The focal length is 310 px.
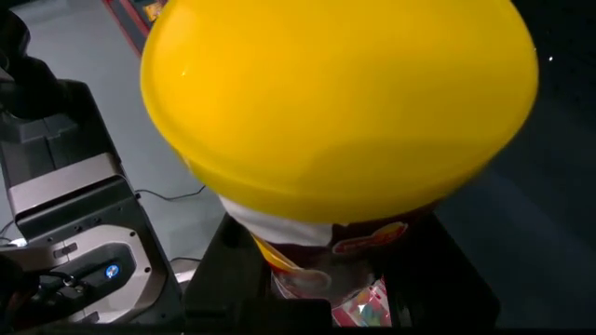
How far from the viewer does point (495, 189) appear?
0.310 m

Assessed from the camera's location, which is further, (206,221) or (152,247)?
(206,221)

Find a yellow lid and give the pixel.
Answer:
(340,102)

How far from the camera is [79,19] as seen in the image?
6.440ft

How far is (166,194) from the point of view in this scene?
4.414ft

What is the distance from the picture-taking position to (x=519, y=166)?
325 millimetres

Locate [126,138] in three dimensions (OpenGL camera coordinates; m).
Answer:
(-0.829, 0.148, -1.499)

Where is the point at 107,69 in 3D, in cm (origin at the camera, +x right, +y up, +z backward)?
(-106.6, 56.2, -173.3)

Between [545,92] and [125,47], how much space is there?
6.728ft

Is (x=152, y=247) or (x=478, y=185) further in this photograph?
(x=152, y=247)

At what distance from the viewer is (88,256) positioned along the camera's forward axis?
0.415m

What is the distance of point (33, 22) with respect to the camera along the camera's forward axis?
1.961m

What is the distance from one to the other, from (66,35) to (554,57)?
7.842 ft

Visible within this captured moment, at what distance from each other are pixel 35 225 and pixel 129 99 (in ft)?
4.515

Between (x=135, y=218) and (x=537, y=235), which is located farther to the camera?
(x=135, y=218)

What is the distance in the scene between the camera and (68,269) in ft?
1.317

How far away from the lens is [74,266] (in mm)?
405

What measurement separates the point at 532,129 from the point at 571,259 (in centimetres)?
15.0
